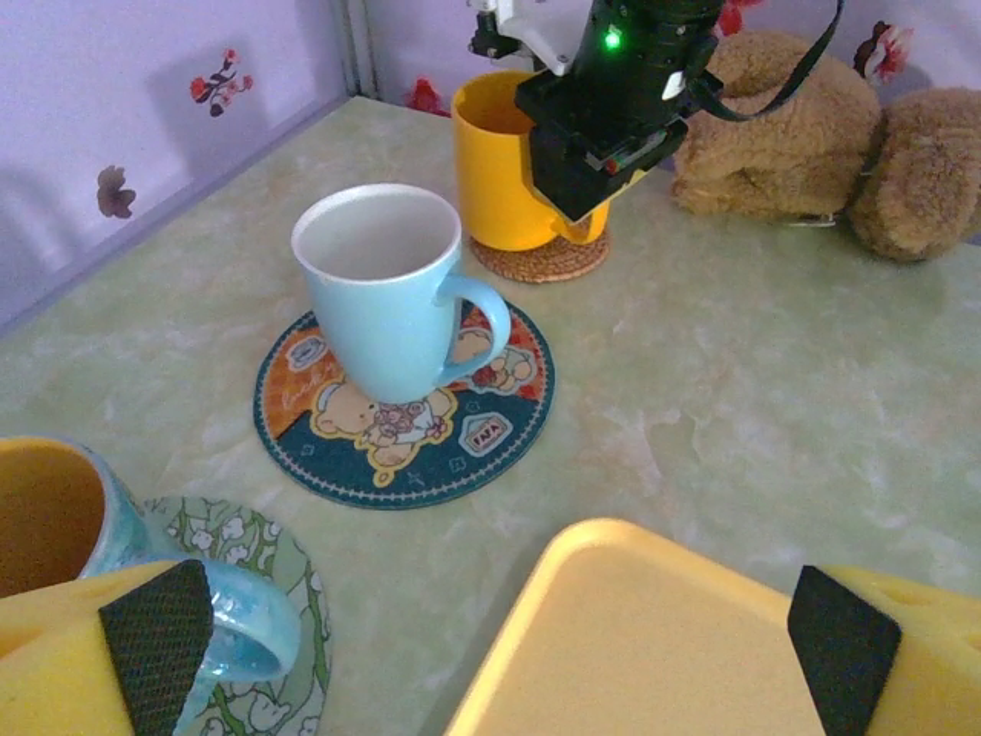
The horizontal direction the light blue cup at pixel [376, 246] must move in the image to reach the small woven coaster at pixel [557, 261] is right.
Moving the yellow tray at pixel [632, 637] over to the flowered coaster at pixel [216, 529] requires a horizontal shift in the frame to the left.
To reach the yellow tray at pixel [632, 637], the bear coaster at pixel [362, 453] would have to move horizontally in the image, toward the right.
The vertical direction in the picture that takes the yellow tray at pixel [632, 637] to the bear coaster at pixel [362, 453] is up.
